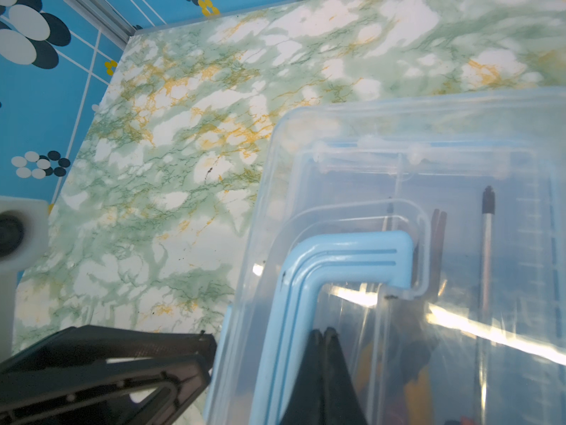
### Is the spot at (363, 397) further back in the scene than the handle seen at (347, 250)?
Yes.

### How far off is the spot at (206, 26) from whoever took this picture (mm)?
Approx. 423mm.

### Camera-to-spot at (145, 143) range (mm)?
Approx. 405mm.

### What's the depth to the spot at (134, 79) (mm)?
Approx. 473mm.

### what depth is the spot at (153, 124) at
(in mm)
Approx. 410mm.

### Could you estimate how much farther the spot at (144, 151) is from the camera than the spot at (288, 287) (mm)?
Approx. 299mm.

